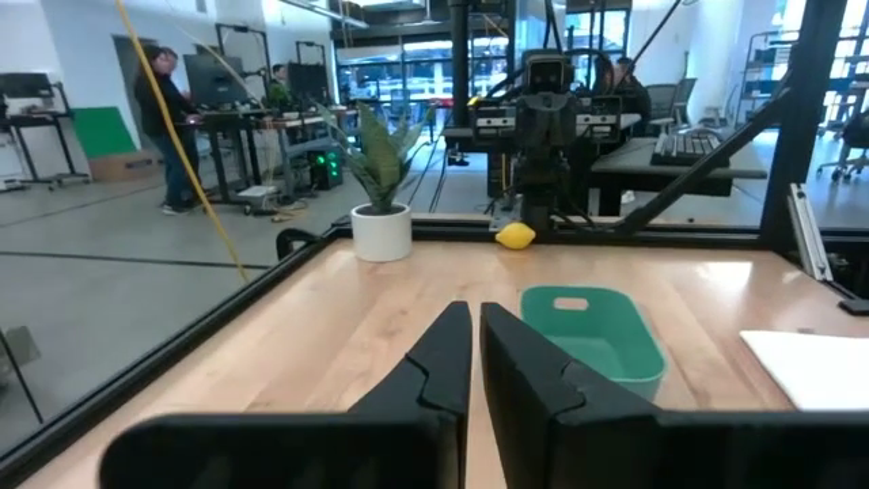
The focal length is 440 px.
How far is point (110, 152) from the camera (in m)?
5.243
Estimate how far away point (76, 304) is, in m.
2.454
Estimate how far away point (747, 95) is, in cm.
378.2
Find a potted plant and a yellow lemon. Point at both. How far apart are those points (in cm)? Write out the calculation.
Potted plant: at (378, 163), depth ≈ 64.9 cm
Yellow lemon: at (518, 235), depth ≈ 71.4 cm
Offset in the image plane ≈ 24.2 cm
Depth offset = 71.4 - 64.9 = 6.5 cm
Total distance = sqrt(offset in the image plane^2 + depth offset^2) = sqrt(24.2^2 + 6.5^2) = 25.1 cm
